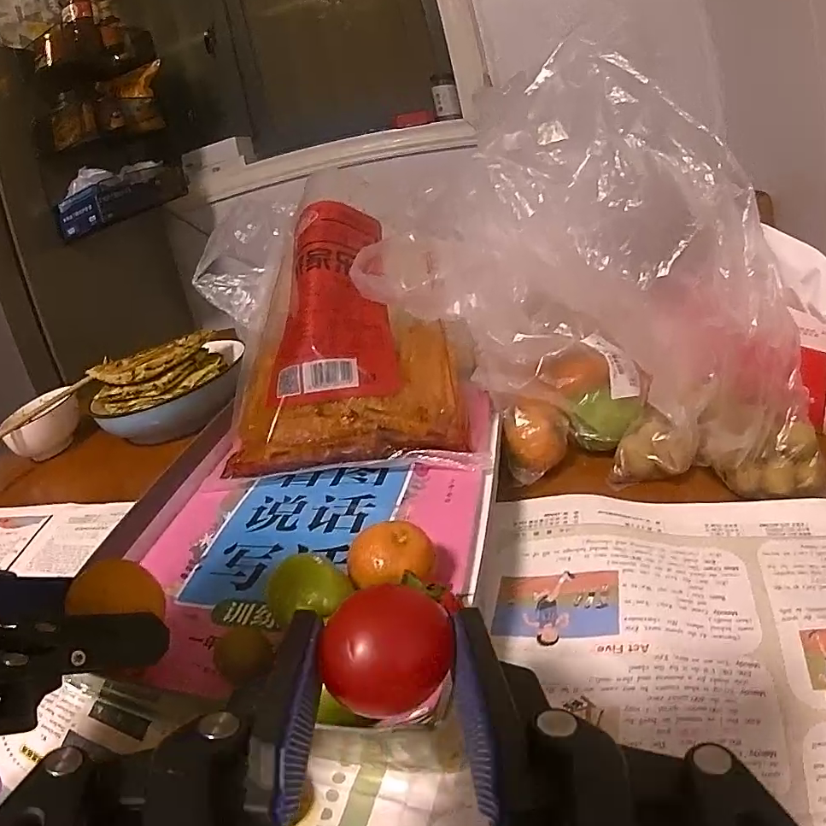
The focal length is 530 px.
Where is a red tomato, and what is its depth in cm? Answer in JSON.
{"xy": [388, 641], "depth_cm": 10.6}
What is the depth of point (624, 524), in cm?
27.4
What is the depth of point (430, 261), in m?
0.324
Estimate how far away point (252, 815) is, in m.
0.066
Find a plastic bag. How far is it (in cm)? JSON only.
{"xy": [601, 213], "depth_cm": 24.3}
